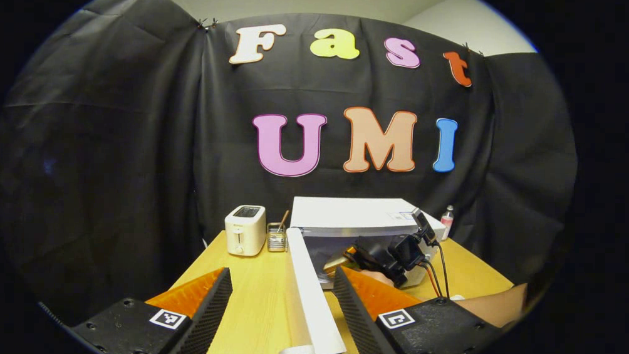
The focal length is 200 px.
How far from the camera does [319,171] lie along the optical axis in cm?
80.8

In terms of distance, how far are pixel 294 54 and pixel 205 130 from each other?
1.822 feet

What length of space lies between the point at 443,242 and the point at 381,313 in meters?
0.873

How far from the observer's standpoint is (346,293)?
11.4 cm

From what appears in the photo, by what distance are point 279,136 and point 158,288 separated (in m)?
0.838

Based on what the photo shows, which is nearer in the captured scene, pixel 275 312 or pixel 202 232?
pixel 275 312

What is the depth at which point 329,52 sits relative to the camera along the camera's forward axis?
0.754 metres

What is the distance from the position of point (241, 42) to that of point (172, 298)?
1.071 m

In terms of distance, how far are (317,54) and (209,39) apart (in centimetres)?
55.9

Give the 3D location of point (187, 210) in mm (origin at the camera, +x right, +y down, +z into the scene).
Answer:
(-530, 159, 712)

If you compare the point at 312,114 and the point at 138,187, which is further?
the point at 312,114

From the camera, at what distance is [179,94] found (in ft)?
2.032

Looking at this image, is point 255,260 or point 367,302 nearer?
point 367,302

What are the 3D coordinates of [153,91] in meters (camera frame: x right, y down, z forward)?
(-0.550, -0.356, 0.473)

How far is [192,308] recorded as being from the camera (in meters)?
0.070

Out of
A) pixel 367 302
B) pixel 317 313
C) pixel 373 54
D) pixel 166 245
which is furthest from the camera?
pixel 373 54

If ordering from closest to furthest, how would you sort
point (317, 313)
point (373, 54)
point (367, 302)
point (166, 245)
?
point (367, 302), point (317, 313), point (166, 245), point (373, 54)

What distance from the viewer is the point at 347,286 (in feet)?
0.387

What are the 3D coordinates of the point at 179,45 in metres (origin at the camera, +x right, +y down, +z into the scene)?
(-0.549, -0.671, 0.536)

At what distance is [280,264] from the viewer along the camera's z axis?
584 mm

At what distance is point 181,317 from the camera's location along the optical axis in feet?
0.176

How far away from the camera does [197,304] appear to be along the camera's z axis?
76 millimetres

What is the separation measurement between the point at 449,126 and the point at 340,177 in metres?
0.625
